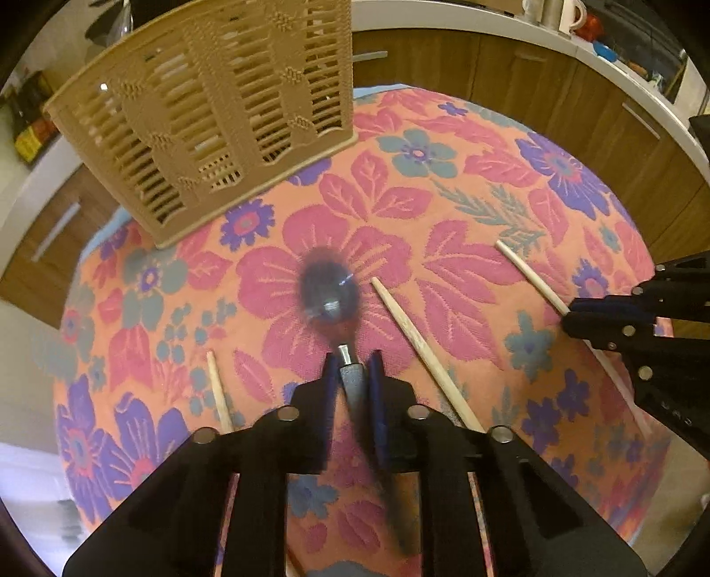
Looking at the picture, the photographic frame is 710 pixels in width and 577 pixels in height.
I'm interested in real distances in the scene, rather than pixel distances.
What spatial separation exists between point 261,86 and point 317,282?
0.400 ft

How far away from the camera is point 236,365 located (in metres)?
0.13

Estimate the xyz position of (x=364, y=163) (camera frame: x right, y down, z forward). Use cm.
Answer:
(0.7, -9.8, 18.7)

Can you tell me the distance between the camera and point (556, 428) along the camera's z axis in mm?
107

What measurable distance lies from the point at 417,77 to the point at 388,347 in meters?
0.46

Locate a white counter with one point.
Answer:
(510, 26)

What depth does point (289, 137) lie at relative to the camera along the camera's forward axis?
0.16m

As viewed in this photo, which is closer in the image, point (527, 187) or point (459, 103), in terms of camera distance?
point (527, 187)

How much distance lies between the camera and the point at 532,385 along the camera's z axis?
11.8 centimetres

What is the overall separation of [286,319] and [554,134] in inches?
39.58

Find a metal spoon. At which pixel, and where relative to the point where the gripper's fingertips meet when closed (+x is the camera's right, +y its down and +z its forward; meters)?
(328, 292), offset (-0.014, -0.036, 0.015)

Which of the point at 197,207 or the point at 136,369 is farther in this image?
the point at 197,207

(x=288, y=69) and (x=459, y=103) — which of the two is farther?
(x=459, y=103)

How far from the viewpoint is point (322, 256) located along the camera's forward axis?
155mm

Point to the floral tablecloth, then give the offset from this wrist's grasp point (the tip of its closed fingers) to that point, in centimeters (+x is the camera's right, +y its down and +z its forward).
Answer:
(443,213), offset (5.8, -8.7, 3.4)

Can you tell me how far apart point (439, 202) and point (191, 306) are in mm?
172

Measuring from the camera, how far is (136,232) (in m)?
0.18

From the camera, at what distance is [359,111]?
8.65 inches

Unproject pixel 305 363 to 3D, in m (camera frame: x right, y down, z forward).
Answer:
(-0.024, 0.034, 0.131)

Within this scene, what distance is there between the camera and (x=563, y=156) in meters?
0.20

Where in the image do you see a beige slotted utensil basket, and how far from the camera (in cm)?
(208, 116), 11.3 cm
